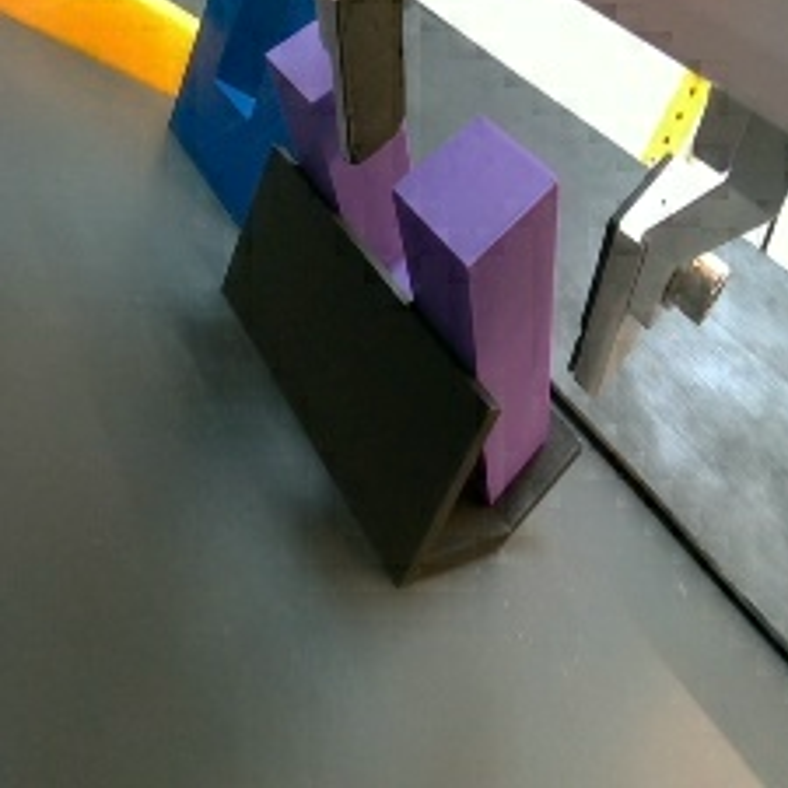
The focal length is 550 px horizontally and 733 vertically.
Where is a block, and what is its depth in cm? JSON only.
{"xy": [478, 218], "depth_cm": 13.1}
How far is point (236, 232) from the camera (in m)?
0.27
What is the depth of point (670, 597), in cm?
26.4
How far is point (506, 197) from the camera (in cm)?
13.3
